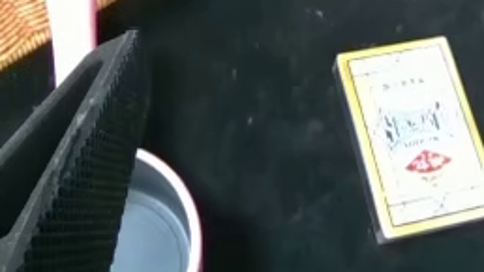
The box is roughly 6.2 cm across.
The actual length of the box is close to 9.7 cm.
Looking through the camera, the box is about 30.4 cm away.
